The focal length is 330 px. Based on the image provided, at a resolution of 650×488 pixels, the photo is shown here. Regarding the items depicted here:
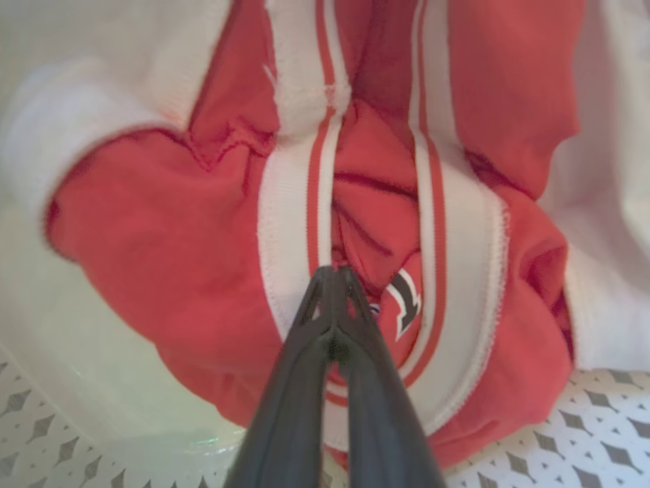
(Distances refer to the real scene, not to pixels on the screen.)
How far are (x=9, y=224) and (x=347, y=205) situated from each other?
0.117 meters

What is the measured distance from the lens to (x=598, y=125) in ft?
0.303

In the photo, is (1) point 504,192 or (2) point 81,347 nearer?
(1) point 504,192

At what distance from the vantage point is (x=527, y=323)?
0.091 meters

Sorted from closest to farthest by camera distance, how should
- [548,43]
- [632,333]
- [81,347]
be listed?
[548,43] < [632,333] < [81,347]

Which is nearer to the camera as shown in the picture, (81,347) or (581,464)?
(581,464)

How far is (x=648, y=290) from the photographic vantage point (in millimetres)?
93

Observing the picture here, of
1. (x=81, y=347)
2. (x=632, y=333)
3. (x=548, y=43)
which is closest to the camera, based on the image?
(x=548, y=43)

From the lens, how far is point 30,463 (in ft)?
0.352

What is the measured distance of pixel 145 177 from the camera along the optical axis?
3.43 inches

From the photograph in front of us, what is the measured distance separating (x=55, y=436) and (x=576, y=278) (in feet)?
0.594

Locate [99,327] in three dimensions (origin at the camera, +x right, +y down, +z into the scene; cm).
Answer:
(-8.4, 3.1, 12.9)

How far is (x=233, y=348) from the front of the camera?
0.303 ft

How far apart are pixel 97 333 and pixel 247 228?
80 mm

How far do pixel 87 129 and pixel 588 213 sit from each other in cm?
14.5

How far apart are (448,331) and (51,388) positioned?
0.141m

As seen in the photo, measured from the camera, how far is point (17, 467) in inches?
4.07

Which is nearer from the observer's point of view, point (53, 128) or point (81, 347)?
point (53, 128)

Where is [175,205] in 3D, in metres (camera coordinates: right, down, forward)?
(-0.039, -0.010, 0.089)

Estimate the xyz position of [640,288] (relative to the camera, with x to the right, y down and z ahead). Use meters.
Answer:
(0.096, 0.014, 0.093)

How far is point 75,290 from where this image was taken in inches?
4.96

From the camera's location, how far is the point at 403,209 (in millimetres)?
101

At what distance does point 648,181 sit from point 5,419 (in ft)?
0.689
